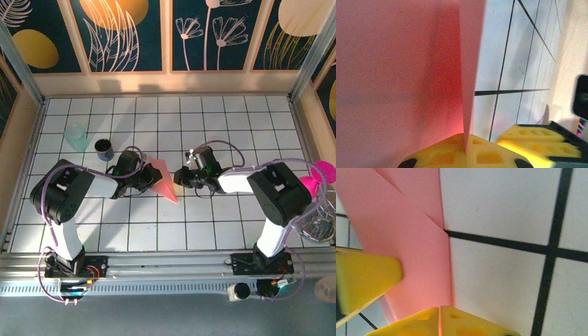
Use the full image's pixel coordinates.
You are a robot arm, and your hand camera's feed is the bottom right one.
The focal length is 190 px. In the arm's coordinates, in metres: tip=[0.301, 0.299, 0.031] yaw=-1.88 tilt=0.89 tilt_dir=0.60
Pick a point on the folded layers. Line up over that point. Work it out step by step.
Folded layers: pixel (403, 234)
Where the gripper would land: (463, 307)
Error right in the image ≈ -0.039 m
Error up in the image ≈ 0.043 m
Image right, in the arm's axes = (cos(yaw), sin(yaw)) = (cos(-1.88), sin(-1.88)) = (-0.304, -0.953)
Image up, in the arm's axes = (-sin(yaw), cos(yaw)) = (0.953, -0.304)
Move = error right * image right + error up * image up = -0.039 * (-0.304, -0.953) + 0.043 * (0.953, -0.304) = (0.053, 0.024) m
New position = tip + move = (0.301, 0.299) + (0.053, 0.024) = (0.354, 0.323) m
Length of the move = sqrt(0.053^2 + 0.024^2) = 0.058 m
Lined up before moving (within 0.02 m)? 0.058 >= 0.02, so no
